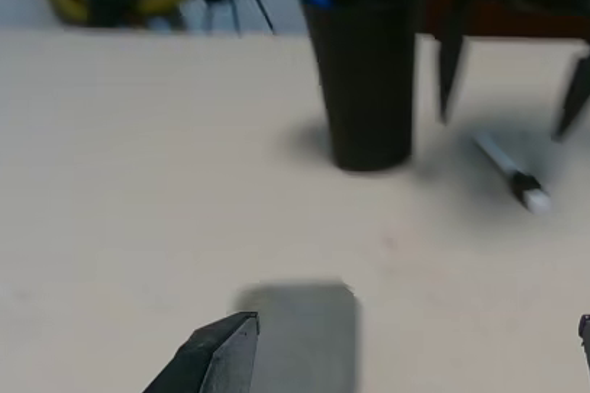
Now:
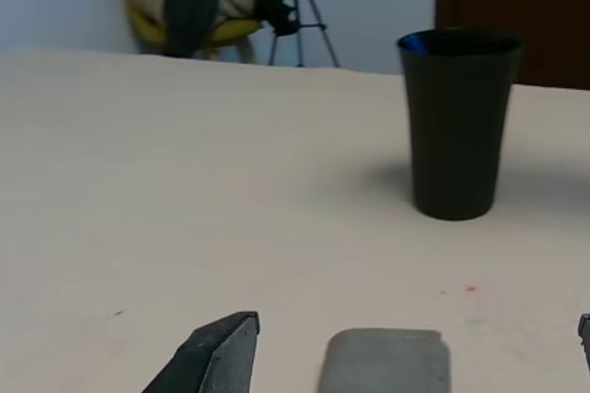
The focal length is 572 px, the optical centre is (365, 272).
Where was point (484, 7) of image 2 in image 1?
out of view
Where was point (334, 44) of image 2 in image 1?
[268, 10]
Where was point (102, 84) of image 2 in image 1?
[13, 63]
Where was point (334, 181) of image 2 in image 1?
[254, 146]
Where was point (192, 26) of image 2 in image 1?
out of view
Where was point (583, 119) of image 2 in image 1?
[506, 68]
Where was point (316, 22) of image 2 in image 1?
out of view
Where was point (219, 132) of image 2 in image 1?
[137, 104]
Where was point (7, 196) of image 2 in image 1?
out of view
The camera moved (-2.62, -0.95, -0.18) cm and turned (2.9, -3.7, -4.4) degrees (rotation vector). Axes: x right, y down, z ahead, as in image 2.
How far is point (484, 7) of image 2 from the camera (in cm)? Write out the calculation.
Same point in image 1: out of view, so can't triangulate
Depth by eye ~ 190.4 cm
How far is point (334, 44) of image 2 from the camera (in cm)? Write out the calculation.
Same point in image 1: (268, 10)
Lens distortion: small
With the camera's turn undone = (268, 10) rotated by (-2.9, 3.7, 4.4) degrees = (326, 41)
Disparity in x = 326 - 334 = -8 px, too small to triangulate
Depth by eye ~ 226.7 cm
